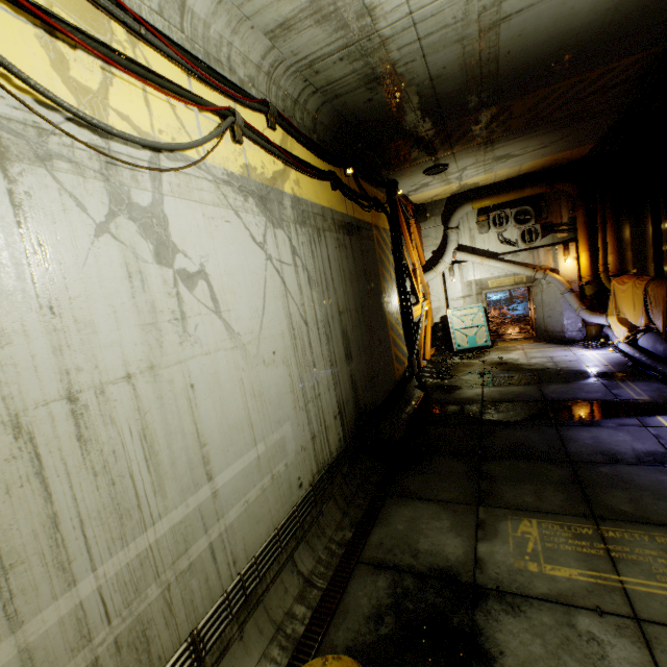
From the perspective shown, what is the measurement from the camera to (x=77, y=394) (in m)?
2.38

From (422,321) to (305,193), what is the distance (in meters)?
9.70

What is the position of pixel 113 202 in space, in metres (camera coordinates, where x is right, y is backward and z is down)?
(-1.82, -2.76, -1.08)

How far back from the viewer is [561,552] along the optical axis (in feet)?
13.7

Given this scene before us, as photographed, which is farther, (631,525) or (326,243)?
(326,243)

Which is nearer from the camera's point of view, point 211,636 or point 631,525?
point 211,636

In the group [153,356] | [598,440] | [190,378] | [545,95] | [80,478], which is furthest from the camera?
[545,95]

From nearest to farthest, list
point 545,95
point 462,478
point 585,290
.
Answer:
point 462,478, point 545,95, point 585,290

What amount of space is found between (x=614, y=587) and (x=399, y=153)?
31.6ft

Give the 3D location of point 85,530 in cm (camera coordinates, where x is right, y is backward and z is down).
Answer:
(-173, -233, 138)

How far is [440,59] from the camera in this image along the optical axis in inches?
217

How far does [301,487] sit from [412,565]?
176 centimetres

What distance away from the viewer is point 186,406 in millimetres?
3174

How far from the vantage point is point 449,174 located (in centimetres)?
1202

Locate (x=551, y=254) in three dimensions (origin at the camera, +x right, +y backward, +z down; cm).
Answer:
(917, -1401, -330)

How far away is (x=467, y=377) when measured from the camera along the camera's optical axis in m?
11.6

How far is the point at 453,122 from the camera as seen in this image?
7.91m

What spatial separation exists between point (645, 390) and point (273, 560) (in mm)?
9551

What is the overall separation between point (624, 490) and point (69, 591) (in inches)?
269

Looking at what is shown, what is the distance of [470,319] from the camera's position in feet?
50.3

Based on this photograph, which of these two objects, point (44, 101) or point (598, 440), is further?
point (598, 440)

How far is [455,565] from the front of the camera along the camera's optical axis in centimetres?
428

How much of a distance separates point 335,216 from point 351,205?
3.88ft
